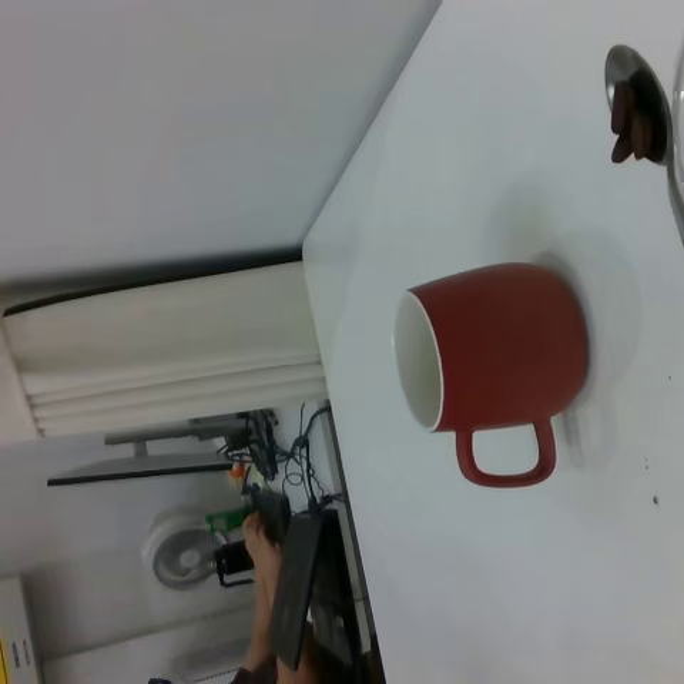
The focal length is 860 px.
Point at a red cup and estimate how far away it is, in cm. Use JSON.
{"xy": [492, 348], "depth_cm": 44.0}
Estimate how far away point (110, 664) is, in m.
3.001
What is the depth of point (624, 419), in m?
0.445
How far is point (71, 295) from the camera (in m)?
1.005
